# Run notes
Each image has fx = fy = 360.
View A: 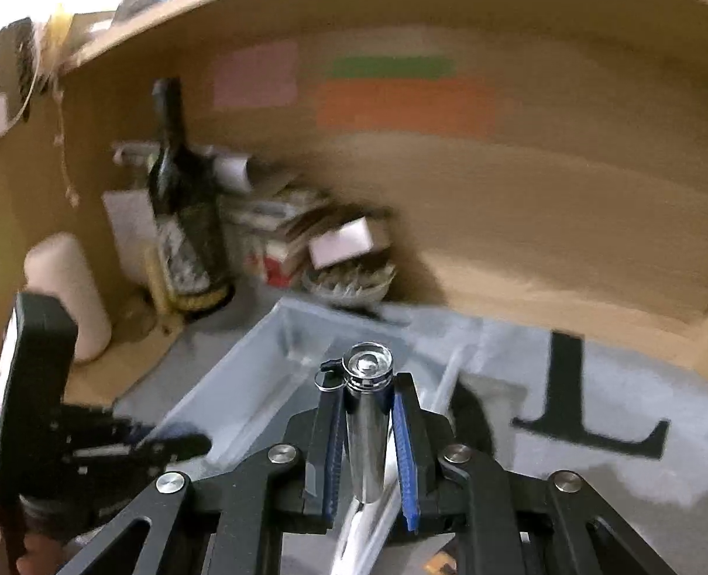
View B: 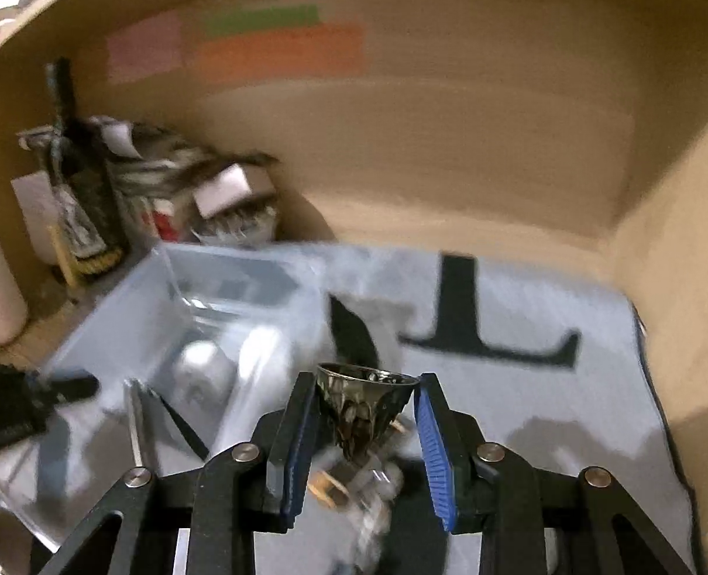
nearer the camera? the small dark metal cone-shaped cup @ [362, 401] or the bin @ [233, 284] The small dark metal cone-shaped cup.
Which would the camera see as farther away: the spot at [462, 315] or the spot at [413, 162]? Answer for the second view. The spot at [413, 162].
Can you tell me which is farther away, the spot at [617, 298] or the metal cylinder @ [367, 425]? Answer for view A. The spot at [617, 298].
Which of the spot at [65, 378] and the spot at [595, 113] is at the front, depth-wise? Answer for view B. The spot at [65, 378].
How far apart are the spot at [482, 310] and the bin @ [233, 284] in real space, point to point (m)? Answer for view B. 0.232 m.
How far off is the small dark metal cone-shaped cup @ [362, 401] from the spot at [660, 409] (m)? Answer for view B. 0.291 m.
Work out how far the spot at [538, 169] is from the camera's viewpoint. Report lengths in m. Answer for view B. 0.355 m.
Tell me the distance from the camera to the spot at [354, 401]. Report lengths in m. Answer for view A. 0.108 m.
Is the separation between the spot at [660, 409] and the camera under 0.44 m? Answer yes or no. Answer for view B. Yes.
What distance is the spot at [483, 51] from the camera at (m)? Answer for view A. 0.292 m.
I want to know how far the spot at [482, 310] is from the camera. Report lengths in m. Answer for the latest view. 0.334 m.
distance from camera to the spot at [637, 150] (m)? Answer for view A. 0.265 m.
